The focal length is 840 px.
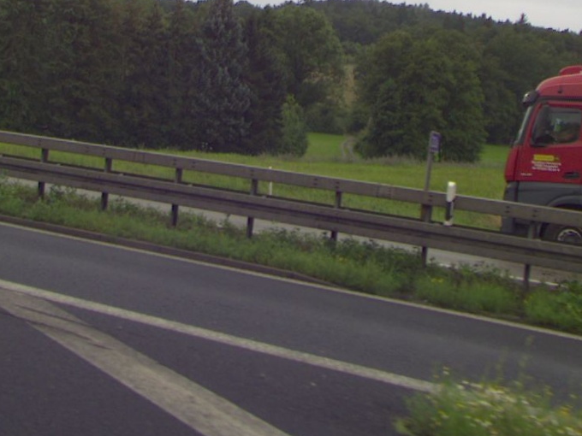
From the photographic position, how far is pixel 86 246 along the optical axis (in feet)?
36.1

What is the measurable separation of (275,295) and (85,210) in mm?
4623

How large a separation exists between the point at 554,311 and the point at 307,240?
4404 millimetres

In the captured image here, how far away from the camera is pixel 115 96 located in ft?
254

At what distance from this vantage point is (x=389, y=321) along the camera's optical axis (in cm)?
879

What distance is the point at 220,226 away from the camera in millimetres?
13993

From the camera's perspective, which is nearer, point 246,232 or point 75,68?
point 246,232

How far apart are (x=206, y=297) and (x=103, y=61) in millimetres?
70597

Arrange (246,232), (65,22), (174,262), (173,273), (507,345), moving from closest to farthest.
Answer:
(507,345) → (173,273) → (174,262) → (246,232) → (65,22)

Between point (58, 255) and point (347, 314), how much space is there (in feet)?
11.7

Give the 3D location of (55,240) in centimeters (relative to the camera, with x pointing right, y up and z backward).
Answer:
(-319, -30, -1115)

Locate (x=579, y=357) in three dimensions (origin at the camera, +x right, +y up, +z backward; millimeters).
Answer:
(2690, -1254, -8439)

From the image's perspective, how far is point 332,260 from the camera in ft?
36.9

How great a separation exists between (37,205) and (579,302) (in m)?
8.37

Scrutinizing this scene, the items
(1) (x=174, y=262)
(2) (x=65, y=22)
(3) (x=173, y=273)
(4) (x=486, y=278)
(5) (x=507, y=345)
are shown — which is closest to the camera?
(5) (x=507, y=345)

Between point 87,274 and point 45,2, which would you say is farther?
point 45,2

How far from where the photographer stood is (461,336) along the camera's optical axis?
8.55 meters

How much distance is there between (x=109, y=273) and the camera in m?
9.21

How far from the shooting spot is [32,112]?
72037mm

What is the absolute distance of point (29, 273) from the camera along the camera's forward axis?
8.43 m

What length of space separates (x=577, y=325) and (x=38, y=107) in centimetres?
6853

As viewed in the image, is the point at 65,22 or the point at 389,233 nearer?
the point at 389,233

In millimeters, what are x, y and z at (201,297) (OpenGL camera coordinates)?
(-934, -772, -8693)
